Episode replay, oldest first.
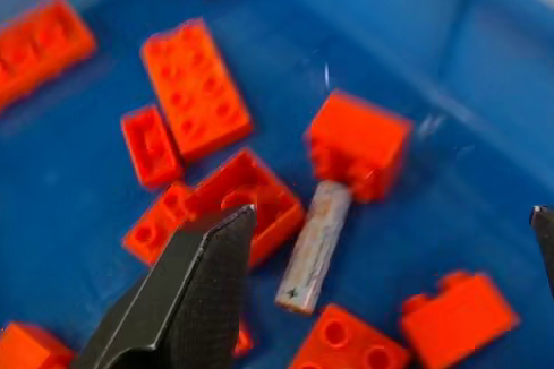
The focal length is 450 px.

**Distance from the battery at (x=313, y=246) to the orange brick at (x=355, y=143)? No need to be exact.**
They're about 4 cm apart.

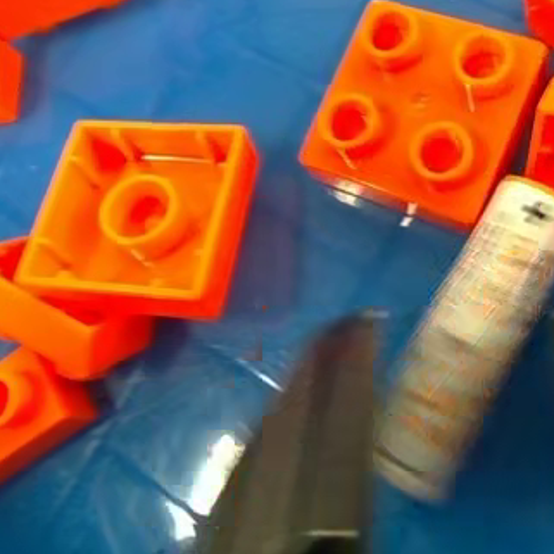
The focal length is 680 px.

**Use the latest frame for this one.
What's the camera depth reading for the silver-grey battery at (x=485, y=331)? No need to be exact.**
Roughly 10 cm.

